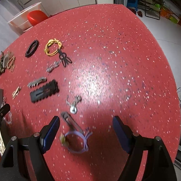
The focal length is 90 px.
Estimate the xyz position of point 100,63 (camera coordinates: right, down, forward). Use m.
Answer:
(0.020, -0.055, 0.172)

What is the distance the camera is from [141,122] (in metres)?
0.141

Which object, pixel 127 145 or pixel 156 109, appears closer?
pixel 127 145

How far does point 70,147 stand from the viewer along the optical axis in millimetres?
147

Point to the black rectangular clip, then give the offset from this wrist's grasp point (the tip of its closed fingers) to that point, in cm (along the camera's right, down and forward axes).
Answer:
(45, 91), offset (-9.2, -4.2, 4.0)

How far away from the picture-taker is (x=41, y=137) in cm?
6.5

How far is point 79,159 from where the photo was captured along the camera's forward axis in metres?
0.140

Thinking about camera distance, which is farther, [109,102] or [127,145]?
[109,102]

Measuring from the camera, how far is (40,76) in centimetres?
18.5

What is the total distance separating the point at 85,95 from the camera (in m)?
0.163

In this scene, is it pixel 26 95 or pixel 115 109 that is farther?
pixel 26 95

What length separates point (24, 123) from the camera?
0.553 ft

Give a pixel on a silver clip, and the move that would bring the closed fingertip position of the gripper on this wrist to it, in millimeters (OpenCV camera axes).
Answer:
[71,122], offset (-30, 19, 28)

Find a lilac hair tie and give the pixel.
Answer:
(76, 142)

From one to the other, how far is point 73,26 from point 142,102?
0.277 metres

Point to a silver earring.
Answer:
(73,105)

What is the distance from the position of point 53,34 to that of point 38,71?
0.445 ft

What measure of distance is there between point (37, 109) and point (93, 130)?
0.137 meters

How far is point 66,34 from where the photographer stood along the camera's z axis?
20.2cm

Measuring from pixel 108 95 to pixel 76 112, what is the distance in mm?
68

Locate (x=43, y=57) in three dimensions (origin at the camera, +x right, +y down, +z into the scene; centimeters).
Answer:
(-12.5, -9.3, 19.6)
